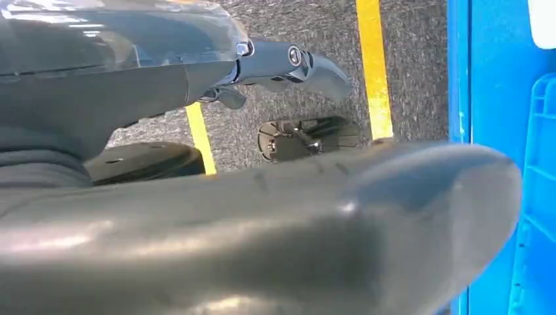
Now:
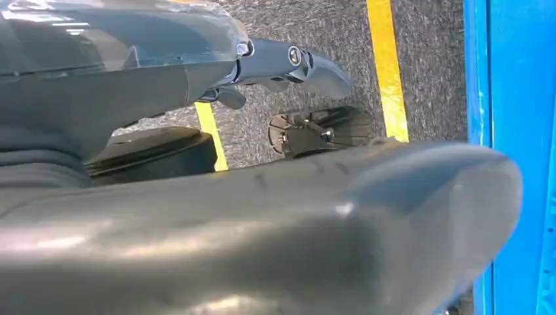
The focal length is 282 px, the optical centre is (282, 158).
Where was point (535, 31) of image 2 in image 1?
[511, 58]
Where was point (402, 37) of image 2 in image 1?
[390, 51]
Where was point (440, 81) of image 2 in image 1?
[425, 96]
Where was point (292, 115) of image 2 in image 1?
[282, 123]
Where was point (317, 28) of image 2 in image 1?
[309, 39]
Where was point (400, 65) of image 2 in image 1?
[388, 79]
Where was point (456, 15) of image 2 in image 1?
[442, 34]
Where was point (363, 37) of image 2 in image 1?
[353, 49]
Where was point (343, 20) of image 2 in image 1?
[335, 32]
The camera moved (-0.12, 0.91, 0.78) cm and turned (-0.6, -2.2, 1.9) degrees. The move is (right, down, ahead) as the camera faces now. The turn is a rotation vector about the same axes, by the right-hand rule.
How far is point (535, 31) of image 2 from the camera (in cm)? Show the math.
Match in image 1: (511, 58)
Lens distortion: small
With the camera's turn undone = (511, 58) rotated by (0.6, 2.2, -1.9) degrees = (527, 43)
Disparity in y = 43 − 31 = 12 px
Pixels from centre = 43 − 158 = -115 px
Depth = (focal length × move down − pixels from centre × move ahead) / disparity = (282 × 0.91 − (-115) × 0.78) / 12 = (256.62 − (-89.7)) / 12 = 346.32 / 12 = 28.9 cm
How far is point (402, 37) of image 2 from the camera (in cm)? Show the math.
Match in image 1: (390, 51)
Lens distortion: small
With the camera's turn undone = (390, 51) rotated by (0.6, 2.2, -1.9) degrees = (399, 42)
Disparity in y = 42 − 37 = 5 px, too small to triangulate
Depth by eye ≈ 54.8 cm
